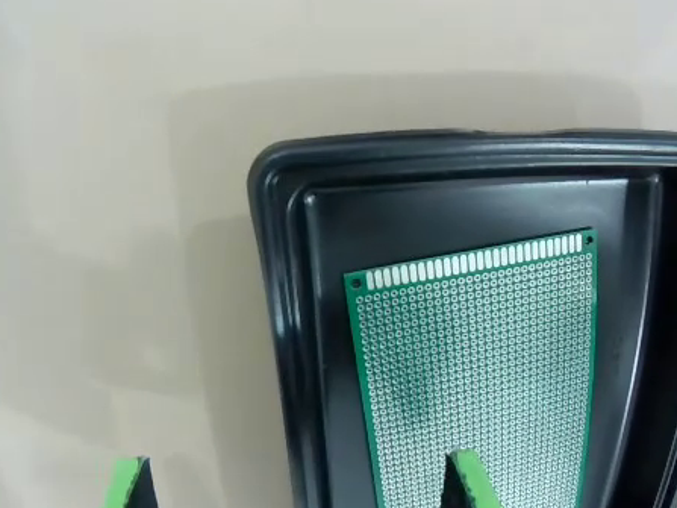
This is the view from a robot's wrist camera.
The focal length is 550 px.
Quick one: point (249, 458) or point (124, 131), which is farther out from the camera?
Point (249, 458)
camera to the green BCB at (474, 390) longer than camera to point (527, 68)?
Yes
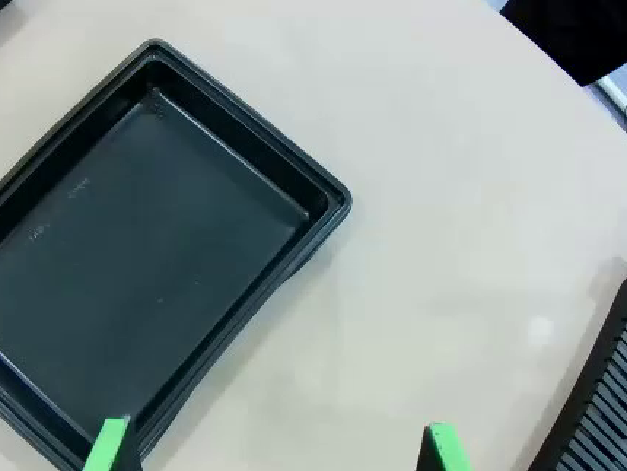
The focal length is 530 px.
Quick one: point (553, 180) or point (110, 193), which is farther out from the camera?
Point (553, 180)
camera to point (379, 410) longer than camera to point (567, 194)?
No
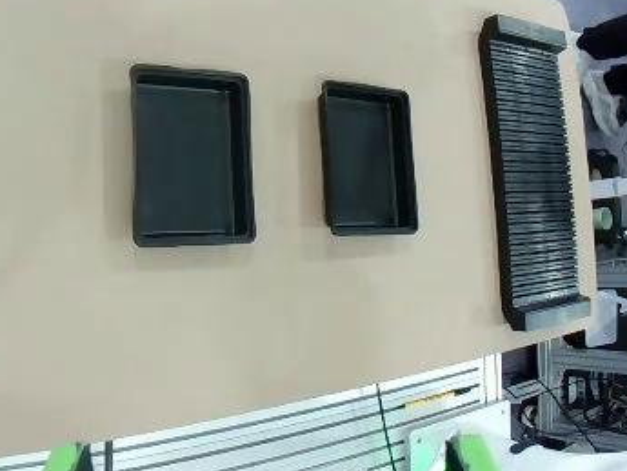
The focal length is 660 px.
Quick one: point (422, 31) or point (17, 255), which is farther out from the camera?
Point (422, 31)
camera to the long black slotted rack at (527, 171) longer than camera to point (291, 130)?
Yes
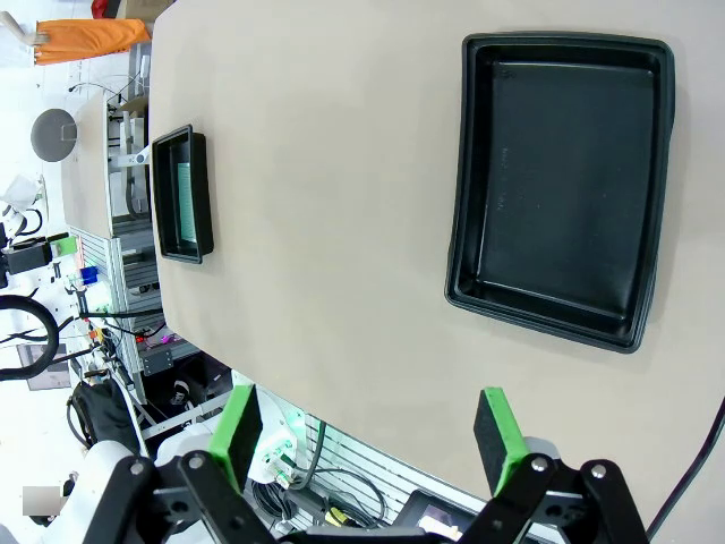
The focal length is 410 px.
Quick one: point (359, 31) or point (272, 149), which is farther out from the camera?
Point (272, 149)
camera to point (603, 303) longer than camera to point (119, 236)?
No
